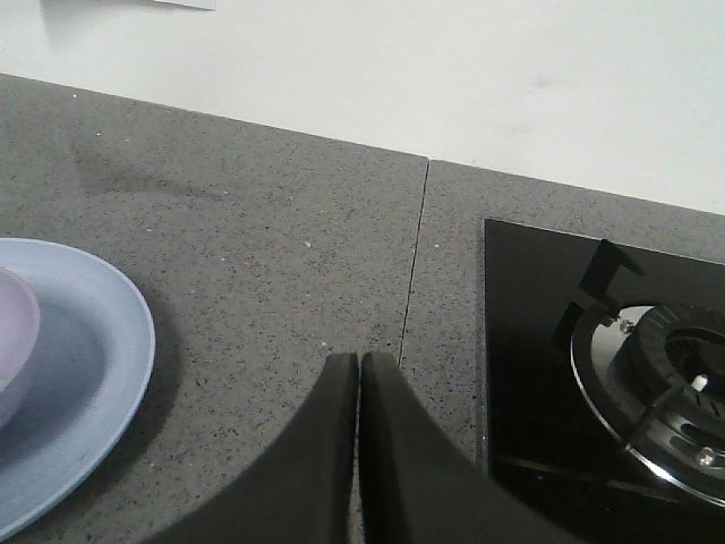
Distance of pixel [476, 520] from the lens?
6.2 centimetres

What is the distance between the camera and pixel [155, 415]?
32.5 centimetres

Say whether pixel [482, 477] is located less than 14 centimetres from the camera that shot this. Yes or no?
yes

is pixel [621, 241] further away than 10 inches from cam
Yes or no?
yes

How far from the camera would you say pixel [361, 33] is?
53.4 centimetres

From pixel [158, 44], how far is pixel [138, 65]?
3.6 centimetres

